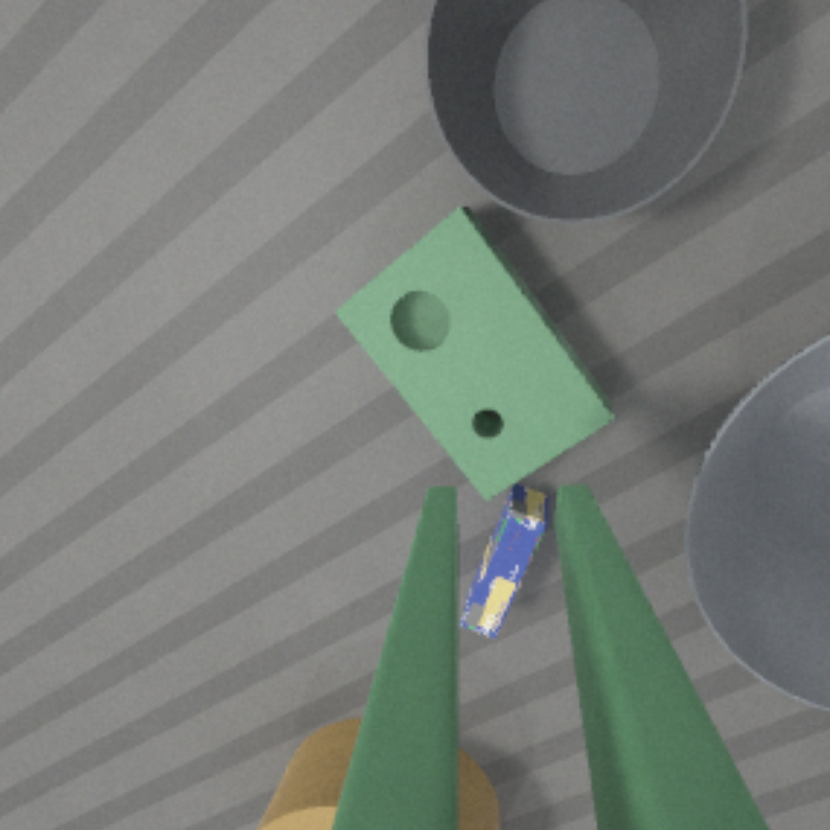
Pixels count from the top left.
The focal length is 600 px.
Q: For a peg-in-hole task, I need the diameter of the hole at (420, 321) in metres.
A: 0.02 m
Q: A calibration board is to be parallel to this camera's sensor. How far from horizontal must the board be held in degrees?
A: 22°
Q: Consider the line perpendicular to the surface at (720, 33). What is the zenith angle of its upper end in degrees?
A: 74°
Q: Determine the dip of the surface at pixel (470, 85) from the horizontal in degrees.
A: 63°
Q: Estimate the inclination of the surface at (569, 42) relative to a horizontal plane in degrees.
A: 0°
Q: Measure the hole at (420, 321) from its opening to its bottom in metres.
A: 0.01 m
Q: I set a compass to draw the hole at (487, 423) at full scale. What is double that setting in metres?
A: 0.01 m
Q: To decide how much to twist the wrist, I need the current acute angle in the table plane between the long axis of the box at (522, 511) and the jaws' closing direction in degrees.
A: 70°
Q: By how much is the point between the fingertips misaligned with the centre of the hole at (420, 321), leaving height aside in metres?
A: 0.05 m
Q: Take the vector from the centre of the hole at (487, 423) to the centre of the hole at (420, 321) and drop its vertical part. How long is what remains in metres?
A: 0.04 m
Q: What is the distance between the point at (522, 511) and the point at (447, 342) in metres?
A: 0.07 m
